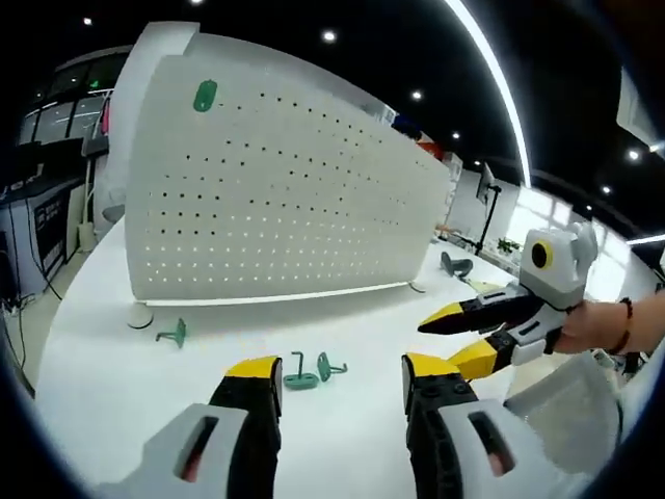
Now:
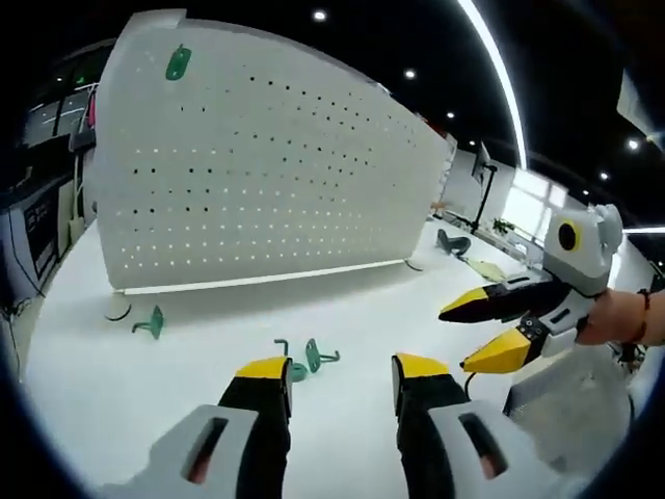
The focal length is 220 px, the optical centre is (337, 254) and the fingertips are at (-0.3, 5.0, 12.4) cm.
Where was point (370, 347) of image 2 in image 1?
[374, 360]
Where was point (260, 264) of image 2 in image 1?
[275, 284]
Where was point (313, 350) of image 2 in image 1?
[324, 362]
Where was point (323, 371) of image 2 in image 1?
[332, 381]
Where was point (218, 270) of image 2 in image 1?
[237, 288]
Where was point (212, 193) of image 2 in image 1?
[230, 218]
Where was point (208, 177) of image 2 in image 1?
[227, 203]
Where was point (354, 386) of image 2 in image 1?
[360, 394]
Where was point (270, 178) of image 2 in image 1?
[285, 206]
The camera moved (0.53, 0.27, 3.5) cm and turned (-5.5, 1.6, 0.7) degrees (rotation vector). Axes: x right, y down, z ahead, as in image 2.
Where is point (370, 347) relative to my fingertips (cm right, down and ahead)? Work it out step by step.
Same point in image 1: (374, 360)
Lens distortion: too large to triangulate
Depth: about 28.7 cm
Right of the camera: about 4.6 cm
Down from the camera: about 13.0 cm
From the fingertips = (right, down, depth) - fingertips = (4.6, 13.0, 28.7) - (-0.3, 5.0, 12.4) = (4.9, 8.0, 16.3) cm
Would the fingertips close on that exact spot? no
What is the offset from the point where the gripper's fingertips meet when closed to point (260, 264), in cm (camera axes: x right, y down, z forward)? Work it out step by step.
Same point in image 1: (275, 284)
Lens distortion: small
With the camera's turn undone = (275, 284) rotated by (5.5, -1.6, -0.7) degrees = (269, 264)
Shift in x = 269 - 260 = 9 px, too small to triangulate
Depth: about 34.2 cm
Right of the camera: about -12.6 cm
Down from the camera: about 1.6 cm
From the fingertips = (right, down, depth) - fingertips = (-12.6, 1.6, 34.2) - (-0.3, 5.0, 12.4) = (-12.3, -3.4, 21.8) cm
Would the fingertips close on that exact spot? no
